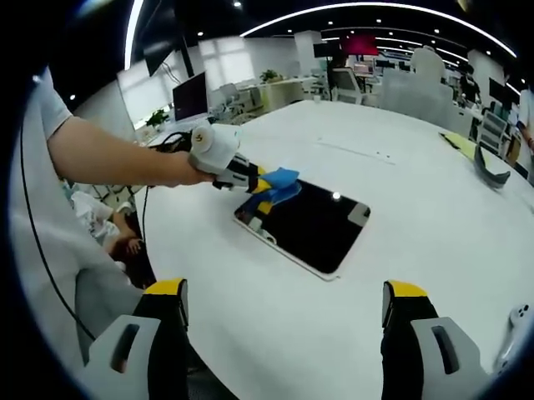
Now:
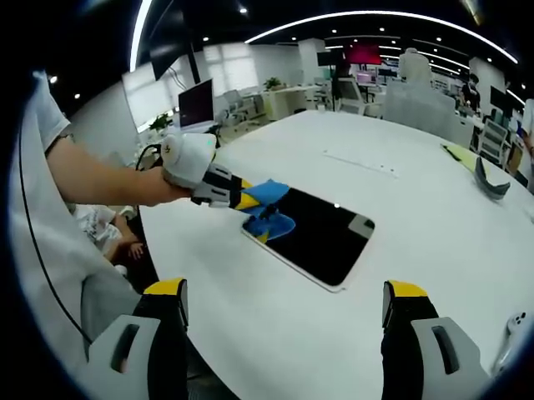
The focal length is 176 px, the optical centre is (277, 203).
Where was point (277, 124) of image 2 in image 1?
[273, 114]
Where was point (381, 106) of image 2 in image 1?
[378, 96]
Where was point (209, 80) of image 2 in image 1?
[202, 73]
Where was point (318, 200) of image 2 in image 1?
[314, 187]
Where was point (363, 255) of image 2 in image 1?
[357, 242]
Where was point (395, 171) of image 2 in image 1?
[392, 157]
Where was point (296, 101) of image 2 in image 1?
[293, 92]
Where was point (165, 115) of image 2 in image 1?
[161, 111]
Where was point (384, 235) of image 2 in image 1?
[379, 222]
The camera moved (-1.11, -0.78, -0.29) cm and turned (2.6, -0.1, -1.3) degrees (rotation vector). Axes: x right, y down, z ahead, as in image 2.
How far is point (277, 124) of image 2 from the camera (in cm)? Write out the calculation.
Same point in image 1: (273, 114)
Lens distortion: too large to triangulate
Depth by eye ~ 93.2 cm
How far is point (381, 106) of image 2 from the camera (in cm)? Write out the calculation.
Same point in image 1: (378, 96)
Lens distortion: too large to triangulate
Depth by eye ~ 173.7 cm
